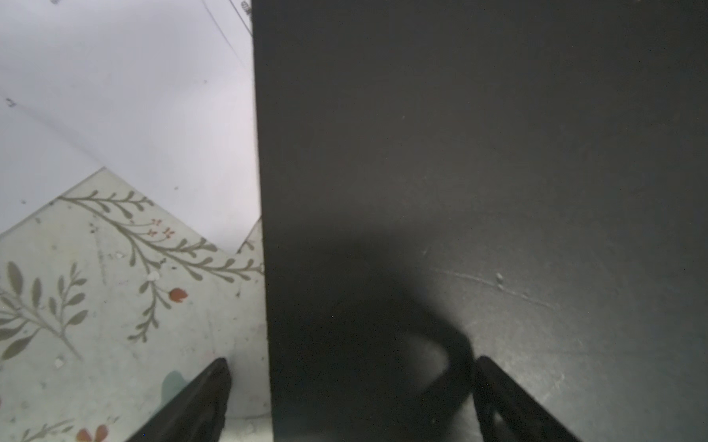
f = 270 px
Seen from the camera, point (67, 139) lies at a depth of 9.5 centimeters.
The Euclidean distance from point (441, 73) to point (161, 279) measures 12.5 centimeters.
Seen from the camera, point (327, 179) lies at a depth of 9.7 centimeters.
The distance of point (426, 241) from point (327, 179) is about 4.2 centimeters.
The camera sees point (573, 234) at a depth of 10.0 centimeters.
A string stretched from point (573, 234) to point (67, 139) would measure 18.8 centimeters.
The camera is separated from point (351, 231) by 9.7 centimeters.
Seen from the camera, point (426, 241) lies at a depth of 9.8 centimeters.
